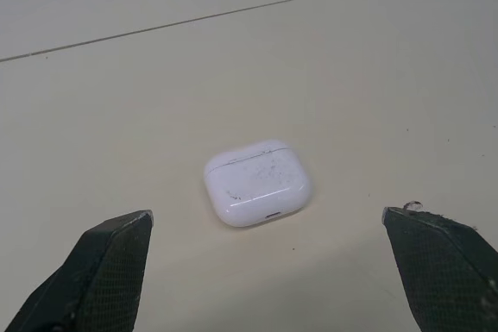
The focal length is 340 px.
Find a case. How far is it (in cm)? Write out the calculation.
Location: (257, 182)
Edge pixels: (211, 198), (304, 169)
Apparent size = √((304 − 211)² + (198 − 169)²) = 97 px
True size ≈ 5.2 cm
Distance from the camera = focal length × true size / apparent size = 340 × 5.2 / 97 = 18.2 cm
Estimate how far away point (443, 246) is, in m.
0.072
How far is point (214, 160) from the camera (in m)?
0.186
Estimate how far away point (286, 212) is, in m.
0.174
